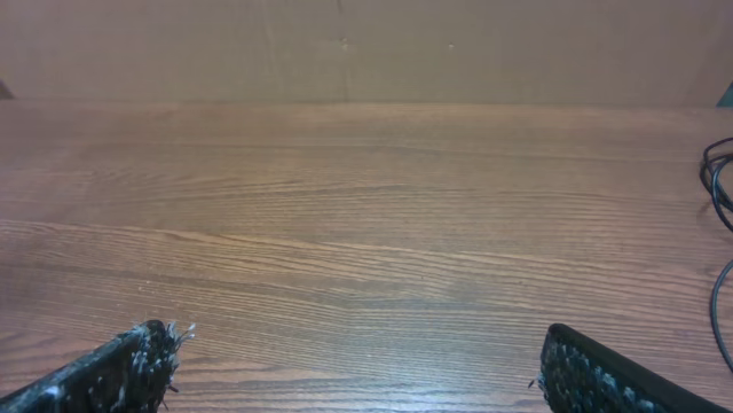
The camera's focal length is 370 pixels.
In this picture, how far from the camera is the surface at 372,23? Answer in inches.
About 25.6in.

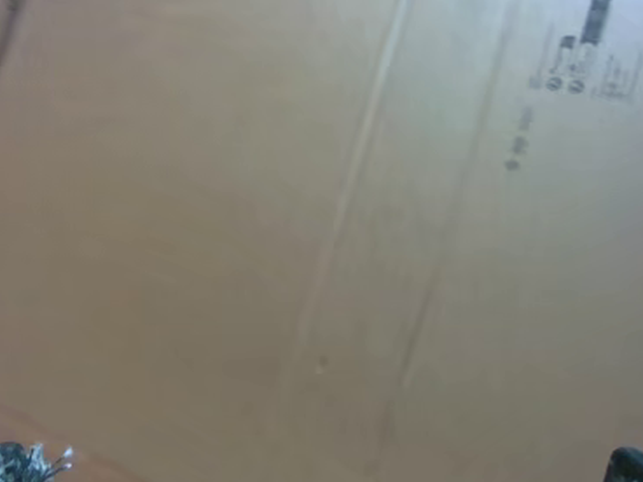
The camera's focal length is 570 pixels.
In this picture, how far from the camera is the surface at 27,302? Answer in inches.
About 34.7in.

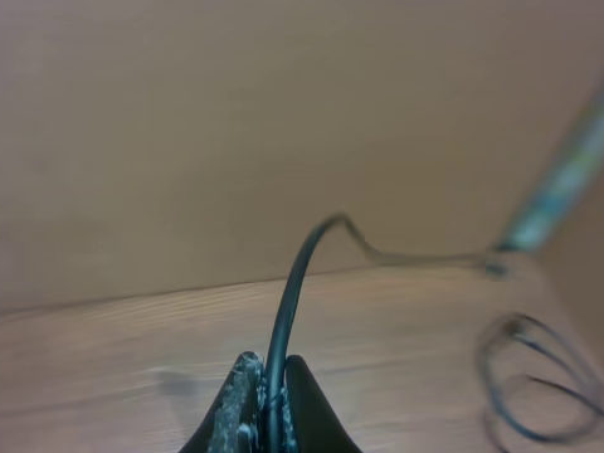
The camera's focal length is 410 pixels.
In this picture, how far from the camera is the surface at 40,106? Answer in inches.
About 16.1in.

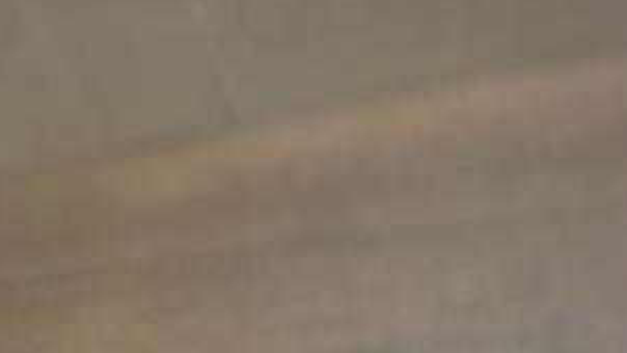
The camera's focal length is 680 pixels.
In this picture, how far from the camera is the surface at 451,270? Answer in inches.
About 16.0in.

